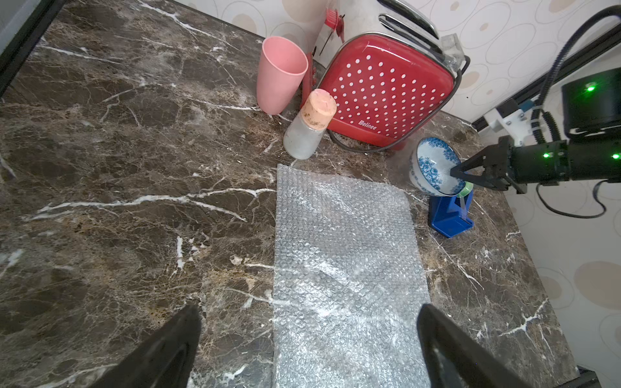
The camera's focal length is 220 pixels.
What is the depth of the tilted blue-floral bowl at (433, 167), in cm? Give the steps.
True span ≈ 11.5 cm
Edges: (437, 138), (437, 196)
Span in the image = 196 - 138 = 58 px
Distance = focal length × true span / span in the image = 220 × 11.5 / 58 = 43.6 cm
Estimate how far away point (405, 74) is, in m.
0.360
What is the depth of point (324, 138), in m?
0.465
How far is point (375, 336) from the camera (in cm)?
34.4
